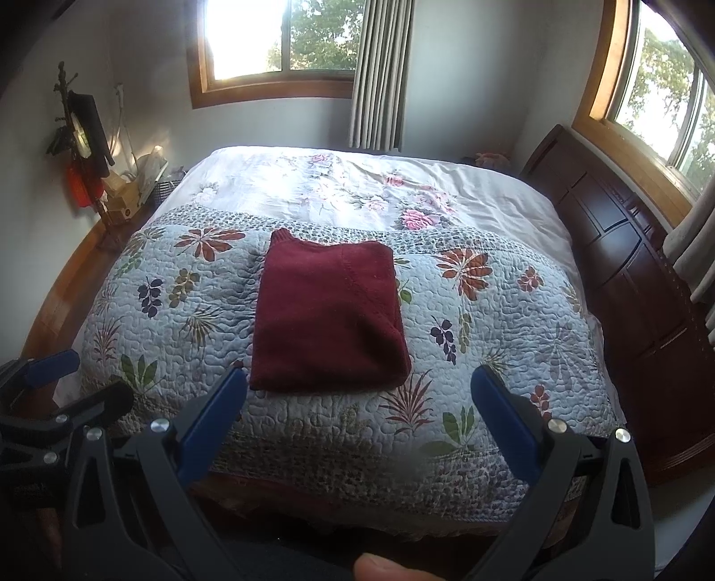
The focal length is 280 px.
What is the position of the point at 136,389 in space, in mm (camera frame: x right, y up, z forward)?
(-435, -189, 372)

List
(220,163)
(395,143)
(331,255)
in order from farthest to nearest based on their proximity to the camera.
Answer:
(395,143), (220,163), (331,255)

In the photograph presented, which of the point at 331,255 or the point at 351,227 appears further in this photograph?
the point at 351,227

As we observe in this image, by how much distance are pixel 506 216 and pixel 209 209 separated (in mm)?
1137

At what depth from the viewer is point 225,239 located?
57.5 cm

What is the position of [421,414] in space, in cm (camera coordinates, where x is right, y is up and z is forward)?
(9.9, -19.6, 39.7)

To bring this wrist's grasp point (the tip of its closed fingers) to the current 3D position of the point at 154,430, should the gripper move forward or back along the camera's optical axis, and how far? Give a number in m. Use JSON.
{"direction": "back", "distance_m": 0.067}

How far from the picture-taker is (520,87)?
136.9 centimetres

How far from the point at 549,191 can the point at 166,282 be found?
1.77m

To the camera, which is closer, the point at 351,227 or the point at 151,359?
the point at 151,359

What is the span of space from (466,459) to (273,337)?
39.5 cm

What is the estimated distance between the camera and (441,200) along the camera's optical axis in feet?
3.58

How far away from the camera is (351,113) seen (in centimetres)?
163.1

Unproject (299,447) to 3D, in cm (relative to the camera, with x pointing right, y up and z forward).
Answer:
(-9.9, -25.3, 38.5)

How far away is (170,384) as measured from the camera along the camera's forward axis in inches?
15.70

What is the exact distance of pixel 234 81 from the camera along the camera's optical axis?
155.0 centimetres

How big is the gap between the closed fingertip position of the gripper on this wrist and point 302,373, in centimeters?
26.2

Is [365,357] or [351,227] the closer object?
[365,357]

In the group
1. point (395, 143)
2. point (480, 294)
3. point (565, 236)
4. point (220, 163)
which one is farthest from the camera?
point (395, 143)

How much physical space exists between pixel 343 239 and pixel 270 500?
2.327 feet

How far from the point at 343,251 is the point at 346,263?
3.4 cm

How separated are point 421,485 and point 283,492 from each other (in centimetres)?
29.3

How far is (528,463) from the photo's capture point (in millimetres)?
66

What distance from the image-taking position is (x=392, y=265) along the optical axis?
472 millimetres

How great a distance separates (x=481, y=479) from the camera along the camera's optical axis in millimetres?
385

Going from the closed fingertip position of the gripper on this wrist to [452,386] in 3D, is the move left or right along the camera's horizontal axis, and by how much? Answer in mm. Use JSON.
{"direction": "right", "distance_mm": 164}

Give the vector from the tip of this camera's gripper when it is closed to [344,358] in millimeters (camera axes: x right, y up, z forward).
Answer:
(-22, -57, 250)
